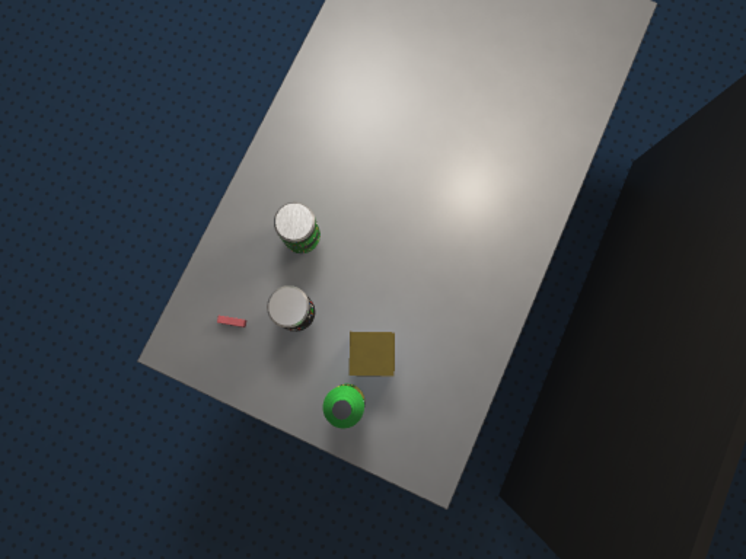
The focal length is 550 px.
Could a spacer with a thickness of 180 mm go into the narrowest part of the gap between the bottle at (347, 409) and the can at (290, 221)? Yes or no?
yes
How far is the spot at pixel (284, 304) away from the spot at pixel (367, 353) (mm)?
roughly 169 mm
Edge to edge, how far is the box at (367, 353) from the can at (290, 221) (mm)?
roughly 180 mm
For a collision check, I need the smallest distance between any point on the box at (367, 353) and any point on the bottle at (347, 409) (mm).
roughly 16 mm
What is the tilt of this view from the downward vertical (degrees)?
roughly 9 degrees
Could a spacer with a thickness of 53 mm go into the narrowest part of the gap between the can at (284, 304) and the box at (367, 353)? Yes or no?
yes
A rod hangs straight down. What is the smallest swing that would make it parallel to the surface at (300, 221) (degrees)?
roughly 90 degrees
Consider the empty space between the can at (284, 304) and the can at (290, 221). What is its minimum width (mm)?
roughly 78 mm
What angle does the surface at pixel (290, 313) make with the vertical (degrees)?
roughly 90 degrees
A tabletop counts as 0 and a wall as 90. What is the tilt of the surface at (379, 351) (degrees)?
roughly 0 degrees
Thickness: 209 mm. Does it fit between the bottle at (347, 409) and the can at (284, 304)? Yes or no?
no
